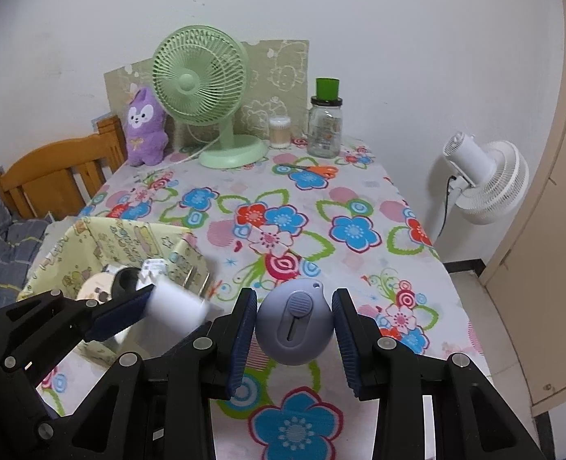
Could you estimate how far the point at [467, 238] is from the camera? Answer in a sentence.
The point at [467, 238] sits about 38.2 in away.
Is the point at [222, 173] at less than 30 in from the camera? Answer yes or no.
Yes.
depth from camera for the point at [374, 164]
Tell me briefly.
Depth: 21.5 in.
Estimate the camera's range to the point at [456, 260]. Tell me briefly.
42.5 in.
